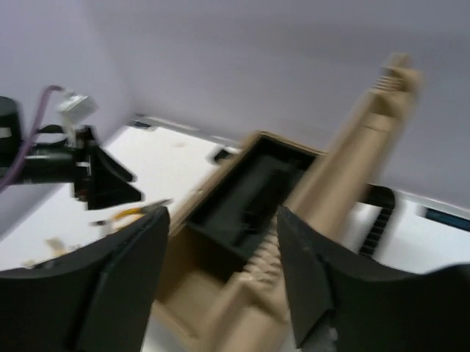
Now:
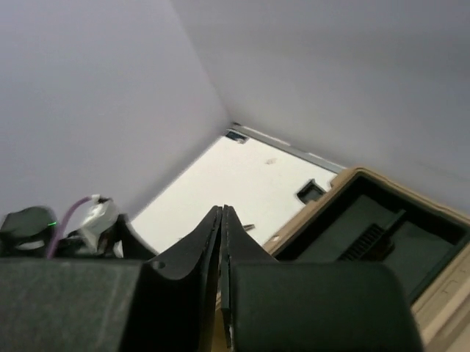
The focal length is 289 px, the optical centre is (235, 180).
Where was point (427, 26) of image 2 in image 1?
[301, 15]
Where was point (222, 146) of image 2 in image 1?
[130, 134]
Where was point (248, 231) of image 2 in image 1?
[166, 206]
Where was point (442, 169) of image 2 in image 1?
[319, 134]
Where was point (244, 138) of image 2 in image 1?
[151, 127]
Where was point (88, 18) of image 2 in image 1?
out of view
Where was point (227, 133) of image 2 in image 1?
[134, 123]
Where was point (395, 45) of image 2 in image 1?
[280, 31]
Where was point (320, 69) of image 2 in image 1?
[223, 52]
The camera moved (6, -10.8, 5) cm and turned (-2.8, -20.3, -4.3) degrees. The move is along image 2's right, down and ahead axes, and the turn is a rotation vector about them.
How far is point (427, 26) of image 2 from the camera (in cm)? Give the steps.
Match in image 1: (301, 15)
Lens distortion: small
Without the rotation = (301, 15) rotated by (2.8, 20.3, 4.3) degrees = (445, -25)
Disparity in y = -25 − 26 = -51 px
Pixels from centre = -25 − 180 = -205 px
Depth = (focal length × move down − pixels from centre × move ahead) ÷ disparity = (289 × (-10.8) − (-205) × 5) ÷ (-51) = (-3121.2 − (-1025)) ÷ (-51) = -2096.2 ÷ (-51) = 41.1 cm
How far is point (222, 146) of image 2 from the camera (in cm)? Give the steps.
Match in image 1: (130, 134)
Lens distortion: small
Without the rotation = (130, 134) rotated by (2.8, 20.3, 4.3) degrees = (240, 119)
Disparity in y = 119 − 146 = -27 px
Pixels from centre = 119 − 180 = -61 px
Depth = (focal length × move down − pixels from centre × move ahead) ÷ disparity = (289 × (-10.8) − (-61) × 5) ÷ (-27) = (-3121.2 − (-305)) ÷ (-27) = -2816.2 ÷ (-27) = 104.3 cm
